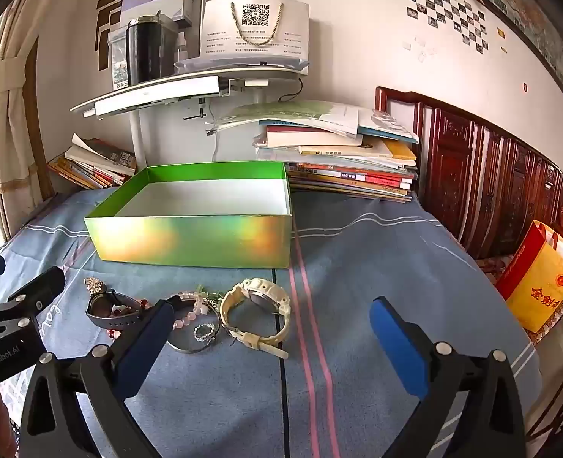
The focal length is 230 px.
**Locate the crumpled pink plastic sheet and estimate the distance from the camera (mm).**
This photo doesn't show any crumpled pink plastic sheet.

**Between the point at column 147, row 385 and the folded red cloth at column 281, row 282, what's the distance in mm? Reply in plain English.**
I can't see the folded red cloth here.

